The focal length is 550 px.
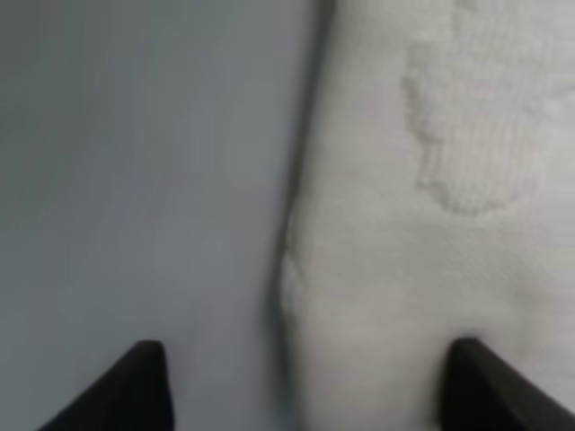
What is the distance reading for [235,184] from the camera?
0.109 meters

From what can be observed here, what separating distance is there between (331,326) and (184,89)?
5.6 centimetres

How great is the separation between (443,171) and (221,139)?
0.142 ft

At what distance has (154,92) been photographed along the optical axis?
0.347ft

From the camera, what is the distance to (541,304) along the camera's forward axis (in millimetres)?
114

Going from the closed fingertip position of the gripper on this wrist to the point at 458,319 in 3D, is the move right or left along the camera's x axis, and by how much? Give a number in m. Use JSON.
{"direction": "right", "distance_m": 0.033}

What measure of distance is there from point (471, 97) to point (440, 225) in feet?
0.083

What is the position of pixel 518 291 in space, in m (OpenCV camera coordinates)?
(0.047, 0.015, 0.113)

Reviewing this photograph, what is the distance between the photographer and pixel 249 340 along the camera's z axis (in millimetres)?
121

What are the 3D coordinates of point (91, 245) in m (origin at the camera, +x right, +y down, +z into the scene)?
(-0.042, 0.006, 0.117)

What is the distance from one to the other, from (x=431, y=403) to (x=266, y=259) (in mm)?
49

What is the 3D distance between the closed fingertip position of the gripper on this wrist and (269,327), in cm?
0.9

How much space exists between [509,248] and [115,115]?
0.082 m

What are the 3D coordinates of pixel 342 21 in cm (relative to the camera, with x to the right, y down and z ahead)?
(0.9, -3.5, 9.9)

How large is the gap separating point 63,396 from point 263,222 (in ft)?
0.156

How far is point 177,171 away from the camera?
0.362 feet

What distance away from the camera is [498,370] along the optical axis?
4.19 inches

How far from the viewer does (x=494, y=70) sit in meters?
0.099

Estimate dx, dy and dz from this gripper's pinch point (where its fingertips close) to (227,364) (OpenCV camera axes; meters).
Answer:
(-0.017, 0.003, 0.003)

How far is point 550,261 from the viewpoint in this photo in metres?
0.111

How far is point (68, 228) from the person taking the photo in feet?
0.381
